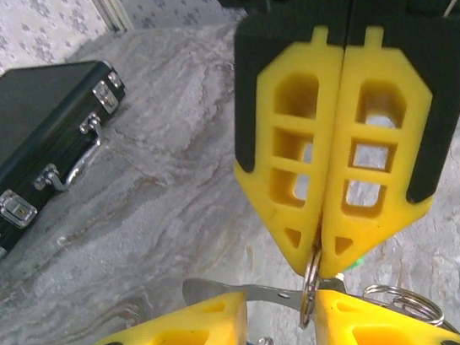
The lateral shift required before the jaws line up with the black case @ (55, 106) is 0.282 m to the left.
